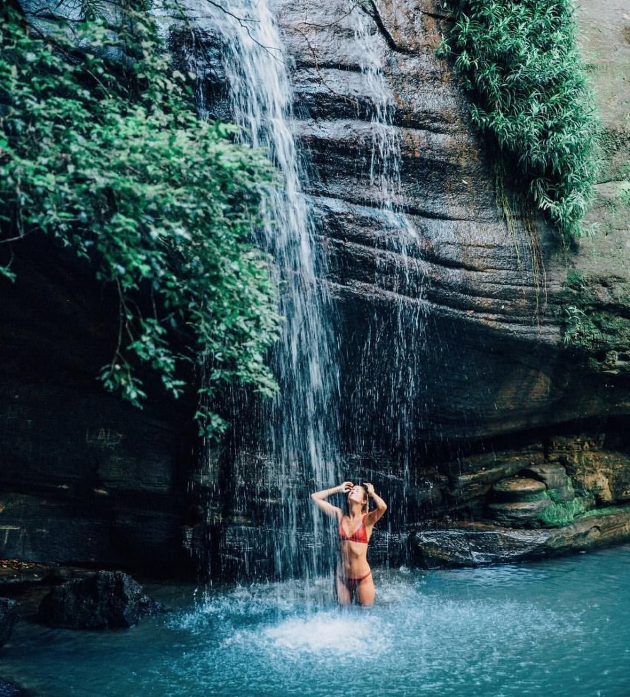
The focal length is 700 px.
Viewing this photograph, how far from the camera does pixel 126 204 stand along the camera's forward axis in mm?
4973

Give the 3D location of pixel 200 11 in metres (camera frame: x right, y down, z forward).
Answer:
(-1.40, -4.11, 8.55)

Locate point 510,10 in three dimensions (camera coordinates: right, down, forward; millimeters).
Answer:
(2675, -4626, 9602)

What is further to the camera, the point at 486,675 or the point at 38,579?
the point at 38,579

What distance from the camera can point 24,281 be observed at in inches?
339

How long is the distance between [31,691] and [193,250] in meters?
3.88

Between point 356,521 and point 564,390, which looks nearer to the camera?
point 356,521

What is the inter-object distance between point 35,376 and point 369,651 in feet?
19.1

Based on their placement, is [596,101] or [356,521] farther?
[596,101]

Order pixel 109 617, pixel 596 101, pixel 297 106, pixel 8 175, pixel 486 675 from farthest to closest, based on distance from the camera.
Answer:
pixel 596 101 → pixel 297 106 → pixel 109 617 → pixel 486 675 → pixel 8 175

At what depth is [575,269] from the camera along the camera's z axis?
966 cm

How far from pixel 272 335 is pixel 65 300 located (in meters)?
3.81

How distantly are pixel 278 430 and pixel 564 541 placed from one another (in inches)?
171

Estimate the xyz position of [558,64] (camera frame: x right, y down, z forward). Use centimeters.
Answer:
(333, -388, 959)

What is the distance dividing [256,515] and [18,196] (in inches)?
223

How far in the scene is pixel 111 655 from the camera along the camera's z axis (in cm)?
664

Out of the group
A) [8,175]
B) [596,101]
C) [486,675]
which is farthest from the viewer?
[596,101]

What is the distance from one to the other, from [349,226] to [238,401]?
109 inches

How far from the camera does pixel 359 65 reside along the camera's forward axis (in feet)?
29.9

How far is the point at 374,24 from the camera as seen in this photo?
9.35 m

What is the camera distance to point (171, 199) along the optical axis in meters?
4.98

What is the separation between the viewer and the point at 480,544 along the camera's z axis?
9.69 metres

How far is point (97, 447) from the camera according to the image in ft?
31.2
